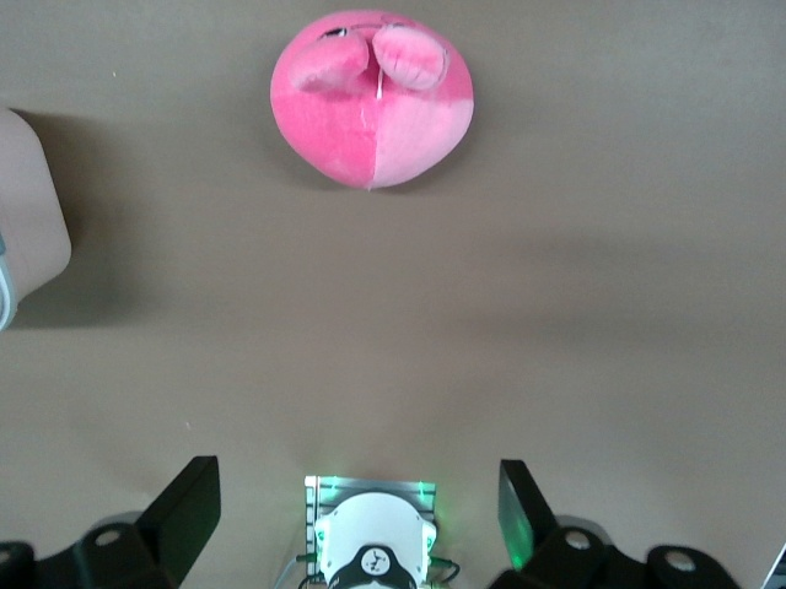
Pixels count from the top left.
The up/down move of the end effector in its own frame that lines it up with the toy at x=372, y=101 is nineteen centimetres up.
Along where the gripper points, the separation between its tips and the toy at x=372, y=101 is twenty-four centimetres.
